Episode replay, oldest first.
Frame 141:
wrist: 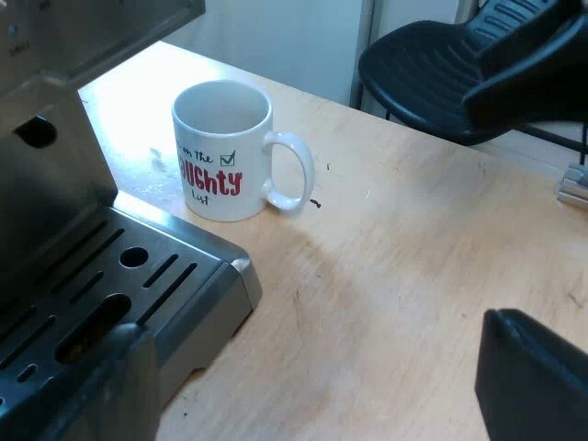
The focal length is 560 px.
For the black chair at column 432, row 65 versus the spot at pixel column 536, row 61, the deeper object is the black chair at column 432, row 65.
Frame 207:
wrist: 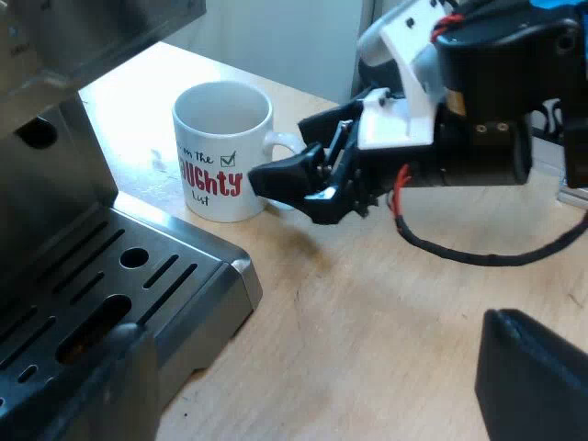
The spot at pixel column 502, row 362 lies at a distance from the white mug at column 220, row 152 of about 34.8cm.
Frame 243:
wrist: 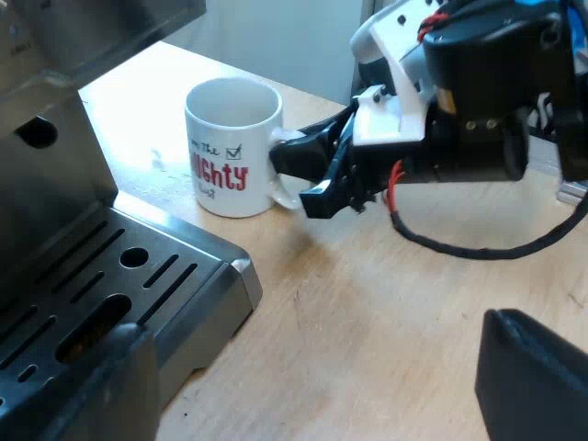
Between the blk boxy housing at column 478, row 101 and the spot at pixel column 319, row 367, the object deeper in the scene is the spot at pixel column 319, row 367.
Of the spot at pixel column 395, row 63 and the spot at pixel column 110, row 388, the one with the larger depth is the spot at pixel column 395, row 63.
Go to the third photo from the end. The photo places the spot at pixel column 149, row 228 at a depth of 39.8cm.
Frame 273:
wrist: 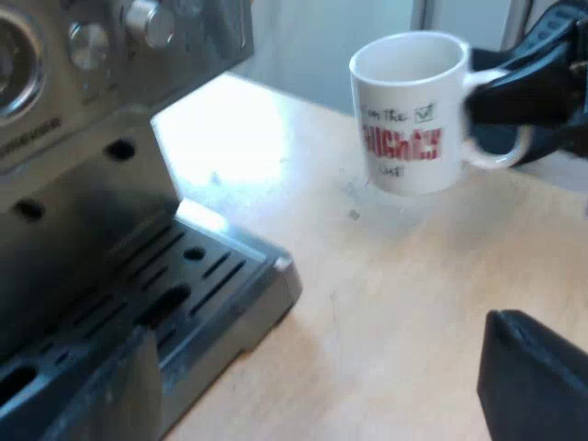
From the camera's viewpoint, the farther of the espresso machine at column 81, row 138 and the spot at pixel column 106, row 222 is the spot at pixel column 106, row 222.
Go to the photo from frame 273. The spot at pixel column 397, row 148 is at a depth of 39.0cm.
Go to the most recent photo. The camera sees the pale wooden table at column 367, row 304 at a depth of 48.2cm.
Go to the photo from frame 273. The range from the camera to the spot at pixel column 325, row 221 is 55.8cm.
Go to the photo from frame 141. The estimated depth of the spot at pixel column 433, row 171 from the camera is 55.5cm.
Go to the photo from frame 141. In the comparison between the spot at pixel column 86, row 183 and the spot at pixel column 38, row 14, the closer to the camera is the spot at pixel column 38, row 14.
